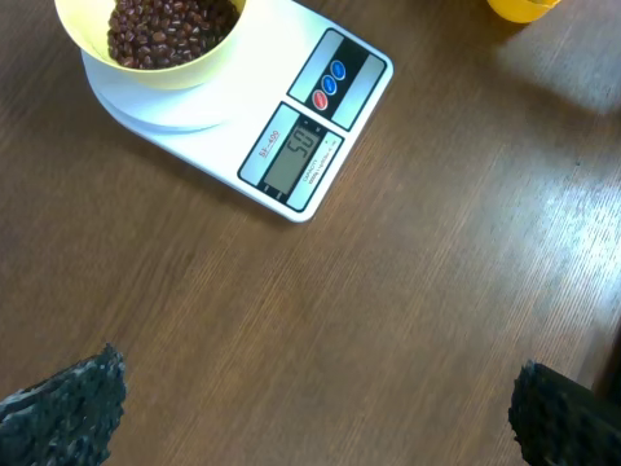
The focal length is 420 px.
If you measured straight from the spot at pixel 493,212 to the spot at pixel 269,337 with a ruler, what would you get?
[A] 19.8 centimeters
[B] 38.5 centimeters
[C] 5.3 centimeters
[D] 10.2 centimeters
-> [A] 19.8 centimeters
quick q: the spot at pixel 594,422 farther from cam than the spot at pixel 333,209?
[A] Yes
[B] No
-> [B] No
Camera-to-spot at pixel 51,266 range?
[A] 14.3 centimeters
[B] 31.4 centimeters
-> [B] 31.4 centimeters
Do you think the spot at pixel 359,410 or the spot at pixel 620,57 is closer to the camera?
[A] the spot at pixel 359,410
[B] the spot at pixel 620,57
-> [A] the spot at pixel 359,410
i need the depth for the spot at pixel 493,212
[A] 32.7 centimeters
[B] 66.9 centimeters
-> [A] 32.7 centimeters
distance the spot at pixel 359,410 and the spot at pixel 620,57
[A] 37.1 centimeters
[B] 20.6 centimeters
-> [A] 37.1 centimeters
How far from the camera would you say the spot at pixel 269,337 is?
[A] 30.7 centimeters
[B] 66.4 centimeters
[C] 309.7 centimeters
[D] 143.4 centimeters
-> [A] 30.7 centimeters
